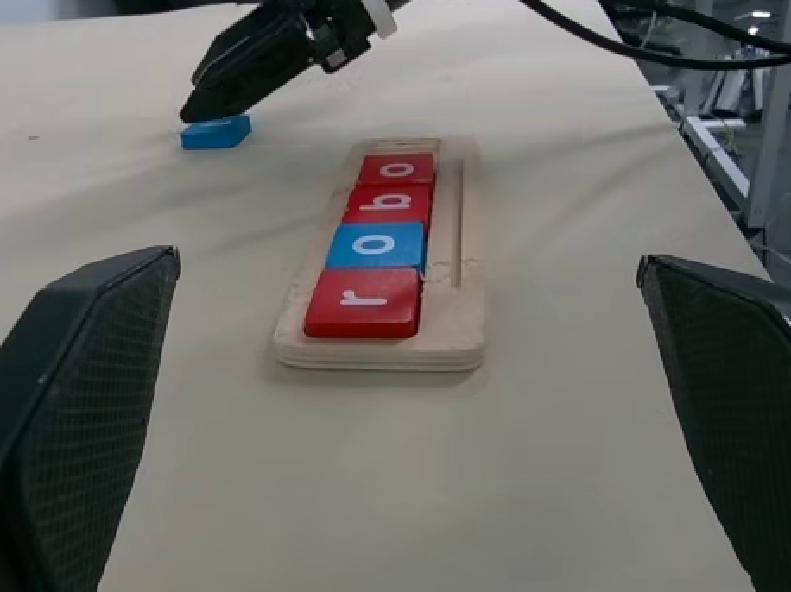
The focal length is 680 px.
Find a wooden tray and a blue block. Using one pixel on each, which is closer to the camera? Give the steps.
Wooden tray: pixel (448, 344), depth: about 19.0 cm
Blue block: pixel (363, 245), depth: about 23.4 cm
Depths: 19.0 < 23.4
Closer: wooden tray
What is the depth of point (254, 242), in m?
0.27
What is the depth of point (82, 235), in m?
0.29
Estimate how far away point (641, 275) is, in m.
0.10
